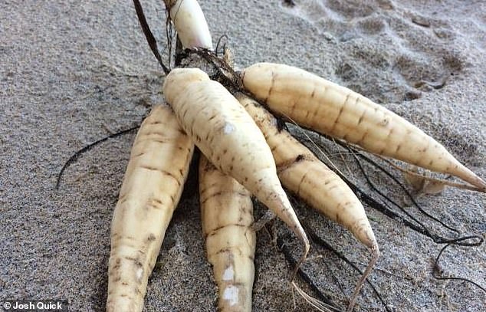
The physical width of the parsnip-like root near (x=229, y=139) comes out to 31 mm.
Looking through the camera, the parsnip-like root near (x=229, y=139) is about 435 mm away.
